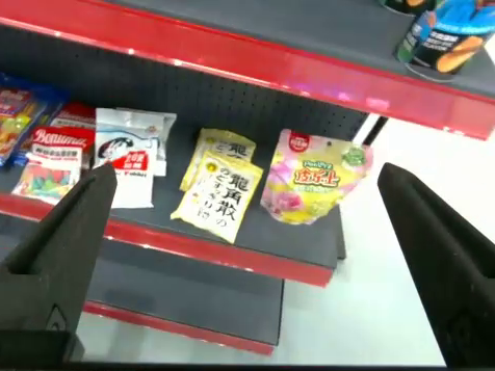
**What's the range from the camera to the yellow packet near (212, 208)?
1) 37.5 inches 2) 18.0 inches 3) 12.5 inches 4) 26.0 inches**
4

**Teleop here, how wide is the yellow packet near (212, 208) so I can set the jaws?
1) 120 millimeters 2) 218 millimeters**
1

